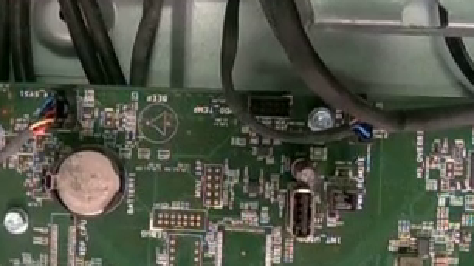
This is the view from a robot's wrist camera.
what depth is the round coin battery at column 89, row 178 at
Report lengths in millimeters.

187 mm

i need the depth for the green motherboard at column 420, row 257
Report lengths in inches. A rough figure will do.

7 in

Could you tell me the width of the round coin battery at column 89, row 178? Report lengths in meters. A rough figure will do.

0.02 m

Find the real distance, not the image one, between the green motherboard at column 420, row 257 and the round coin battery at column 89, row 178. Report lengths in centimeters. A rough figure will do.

10 cm

